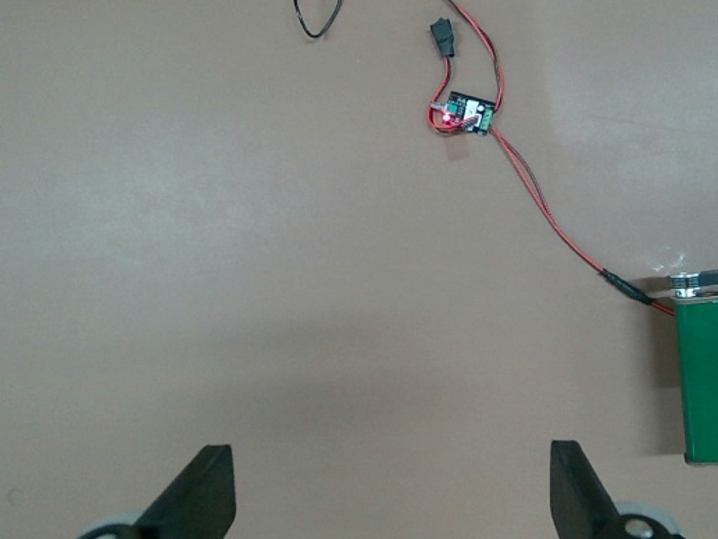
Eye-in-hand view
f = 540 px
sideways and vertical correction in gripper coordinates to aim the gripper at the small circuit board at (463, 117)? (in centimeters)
Right: 4.4 cm, up: 16.7 cm

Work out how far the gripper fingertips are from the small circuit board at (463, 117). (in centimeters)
About 44.6 cm

